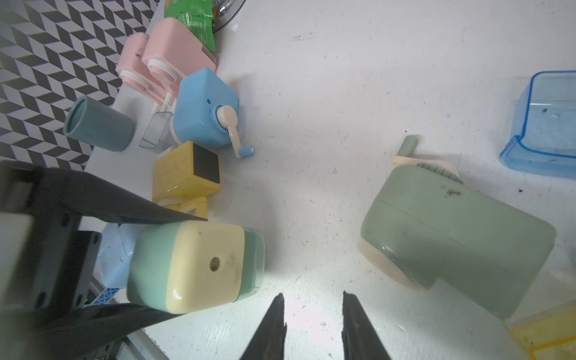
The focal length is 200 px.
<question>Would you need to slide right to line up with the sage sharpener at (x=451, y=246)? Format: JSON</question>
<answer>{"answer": true}</answer>
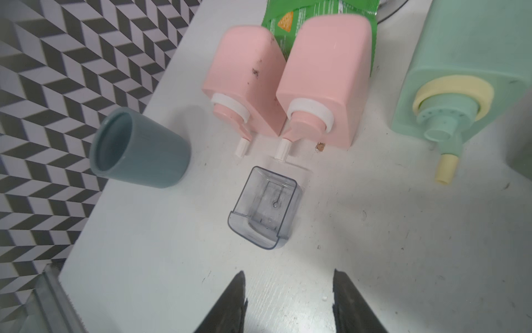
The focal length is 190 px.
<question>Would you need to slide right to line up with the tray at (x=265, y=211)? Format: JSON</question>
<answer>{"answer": false}</answer>
